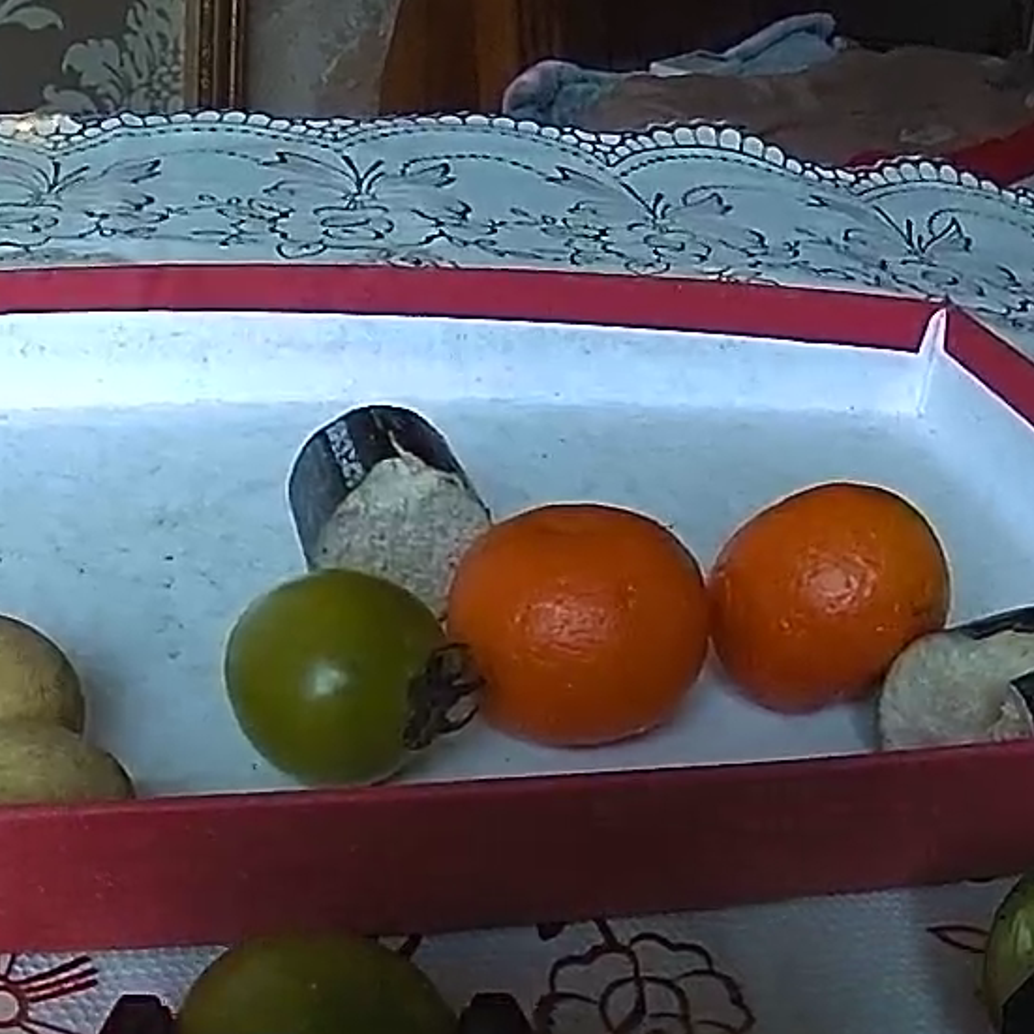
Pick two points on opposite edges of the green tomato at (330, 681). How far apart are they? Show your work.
Actual span ≈ 3.3 cm
Opposite edges: (248, 739), (429, 612)
Span in the image = √((429 - 248)² + (739 - 612)²) = 221 px
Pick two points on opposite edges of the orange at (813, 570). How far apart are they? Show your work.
Actual span ≈ 3.5 cm
Opposite edges: (779, 501), (872, 687)
Span in the image = √((872 - 779)² + (687 - 501)²) = 208 px
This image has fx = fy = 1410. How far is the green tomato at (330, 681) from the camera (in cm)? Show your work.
Depth = focal length · actual span / span in the image = 1410 · 3.3 / 221 = 21.1 cm
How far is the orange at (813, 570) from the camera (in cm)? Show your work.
Depth = focal length · actual span / span in the image = 1410 · 3.5 / 208 = 23.7 cm
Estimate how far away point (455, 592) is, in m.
0.224
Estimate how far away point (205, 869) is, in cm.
17.4
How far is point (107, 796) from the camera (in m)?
0.184
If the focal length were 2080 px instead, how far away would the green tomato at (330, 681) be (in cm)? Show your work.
Depth = focal length · actual span / span in the image = 2080 · 3.3 / 221 = 31.1 cm
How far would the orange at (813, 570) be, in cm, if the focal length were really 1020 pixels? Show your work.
Depth = focal length · actual span / span in the image = 1020 · 3.5 / 208 = 17.2 cm
